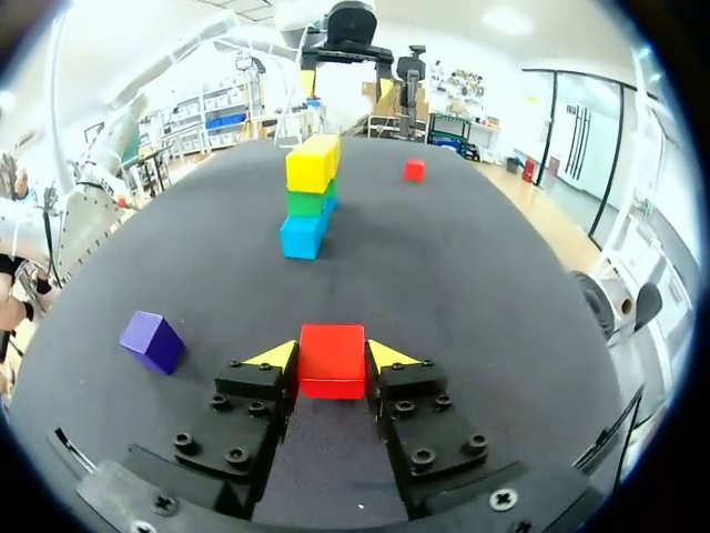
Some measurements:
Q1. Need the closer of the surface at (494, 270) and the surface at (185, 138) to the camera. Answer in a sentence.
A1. Depth-wise, of the surface at (494, 270) and the surface at (185, 138), the nearer is the surface at (494, 270).

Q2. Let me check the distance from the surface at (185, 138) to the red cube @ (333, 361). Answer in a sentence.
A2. The distance from the surface at (185, 138) to the red cube @ (333, 361) is 571.9 centimeters.

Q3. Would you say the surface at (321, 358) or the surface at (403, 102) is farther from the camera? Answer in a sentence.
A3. Out of the surface at (321, 358) and the surface at (403, 102), the one further from the camera is the surface at (403, 102).

